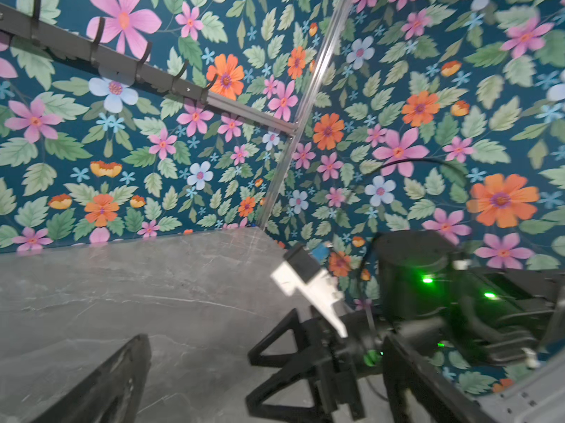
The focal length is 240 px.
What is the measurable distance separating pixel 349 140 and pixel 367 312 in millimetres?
664

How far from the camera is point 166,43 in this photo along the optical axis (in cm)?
50.4

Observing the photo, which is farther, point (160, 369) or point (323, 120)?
point (323, 120)

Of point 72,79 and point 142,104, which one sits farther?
point 142,104

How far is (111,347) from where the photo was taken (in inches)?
14.76

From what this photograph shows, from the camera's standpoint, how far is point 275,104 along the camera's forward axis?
31.82 inches

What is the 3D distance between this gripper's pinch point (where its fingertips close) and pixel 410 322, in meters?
0.195

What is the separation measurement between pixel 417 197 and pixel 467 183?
114mm

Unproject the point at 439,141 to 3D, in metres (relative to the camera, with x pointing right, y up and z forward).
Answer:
(0.418, 0.175, 0.668)

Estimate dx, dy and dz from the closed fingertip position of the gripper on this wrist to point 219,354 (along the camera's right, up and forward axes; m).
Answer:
(-0.116, -0.206, 0.354)

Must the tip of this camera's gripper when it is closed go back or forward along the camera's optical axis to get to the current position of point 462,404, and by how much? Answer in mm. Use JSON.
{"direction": "back", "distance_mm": 26}

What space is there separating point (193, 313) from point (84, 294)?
20.9cm

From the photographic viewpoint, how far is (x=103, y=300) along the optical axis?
0.438 m

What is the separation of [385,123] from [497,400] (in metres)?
0.637

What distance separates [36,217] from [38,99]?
0.739 feet

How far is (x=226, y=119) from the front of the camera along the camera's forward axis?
0.705 metres

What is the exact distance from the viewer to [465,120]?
2.078 ft

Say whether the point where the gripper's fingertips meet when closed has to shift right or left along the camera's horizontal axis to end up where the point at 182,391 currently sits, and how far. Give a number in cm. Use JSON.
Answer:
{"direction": "left", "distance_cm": 15.4}

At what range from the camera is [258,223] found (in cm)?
104.3

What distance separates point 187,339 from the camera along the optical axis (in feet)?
1.458

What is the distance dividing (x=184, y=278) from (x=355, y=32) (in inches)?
34.79

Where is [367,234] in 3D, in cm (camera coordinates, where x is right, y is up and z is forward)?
(27.5, -7.3, 79.5)

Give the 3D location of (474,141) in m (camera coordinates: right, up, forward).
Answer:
(0.476, 0.163, 0.625)

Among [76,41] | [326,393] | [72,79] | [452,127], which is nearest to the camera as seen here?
[326,393]

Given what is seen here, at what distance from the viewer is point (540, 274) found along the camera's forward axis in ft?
0.906

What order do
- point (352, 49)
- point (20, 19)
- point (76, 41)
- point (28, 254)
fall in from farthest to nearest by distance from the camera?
1. point (352, 49)
2. point (28, 254)
3. point (76, 41)
4. point (20, 19)

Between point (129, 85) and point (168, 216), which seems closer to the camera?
point (129, 85)
